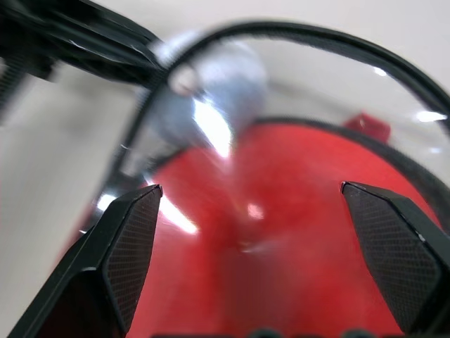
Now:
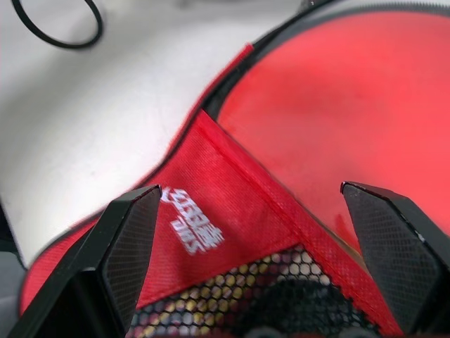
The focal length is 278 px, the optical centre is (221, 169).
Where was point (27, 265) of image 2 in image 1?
out of view
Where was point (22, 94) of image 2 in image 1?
out of view
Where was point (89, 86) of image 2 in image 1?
out of view
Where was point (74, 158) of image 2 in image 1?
out of view
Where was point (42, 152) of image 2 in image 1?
out of view
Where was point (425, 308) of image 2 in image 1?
on the gripper
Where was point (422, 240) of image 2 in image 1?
on the gripper
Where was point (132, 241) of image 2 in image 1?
on the gripper
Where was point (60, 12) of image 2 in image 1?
out of view
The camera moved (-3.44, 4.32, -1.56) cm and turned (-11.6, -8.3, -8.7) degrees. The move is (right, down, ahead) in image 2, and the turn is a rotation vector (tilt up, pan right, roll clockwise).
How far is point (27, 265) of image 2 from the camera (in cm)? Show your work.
In image 1: out of view, so can't triangulate
Depth by eye ≈ 15.1 cm
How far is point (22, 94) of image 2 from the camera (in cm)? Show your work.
In image 1: out of view, so can't triangulate
Depth by eye ≈ 21.8 cm
